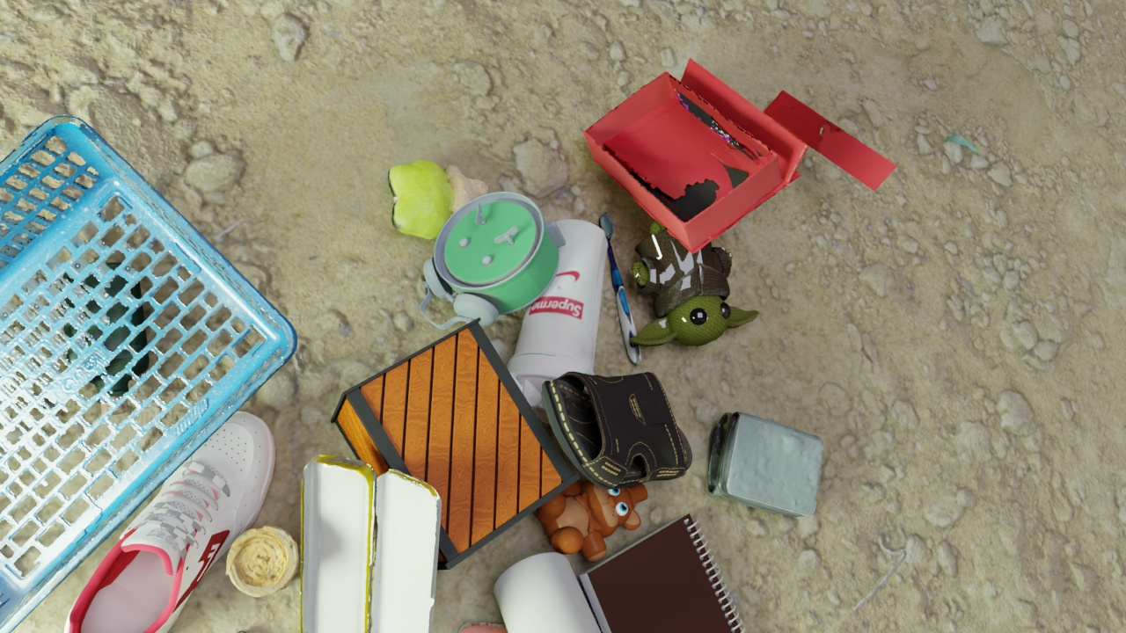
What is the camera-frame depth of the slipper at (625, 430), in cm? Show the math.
Edges: (554, 434), (684, 434)
Real size parallel to the image plane ≈ 12.9 cm
Apparent size = 684 − 554 = 130 px
Focal length ≈ 810 px
Depth = focal length × real size / apparent size = 810 × 12.9 / 130 = 80.4 cm
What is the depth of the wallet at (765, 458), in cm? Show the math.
Edges: (709, 450), (820, 478)
Real size parallel to the image plane ≈ 13.1 cm
Apparent size = √((820 − 709)² + (478 − 450)²) = 114 px
Depth = focal length × real size / apparent size = 810 × 13.1 / 114 = 93.1 cm
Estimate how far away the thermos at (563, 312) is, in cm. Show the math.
Edges: (594, 223), (535, 408)
Real size parallel to the image plane ≈ 20.9 cm
Apparent size = √((594 − 535)² + (408 − 223)²) = 194 px
Depth = focal length × real size / apparent size = 810 × 20.9 / 194 = 87.3 cm
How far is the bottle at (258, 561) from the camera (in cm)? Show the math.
Edges: (225, 561), (299, 561)
Real size parallel to the image plane ≈ 6.4 cm
Apparent size = 299 − 225 = 74 px
Depth = focal length × real size / apparent size = 810 × 6.4 / 74 = 70.1 cm
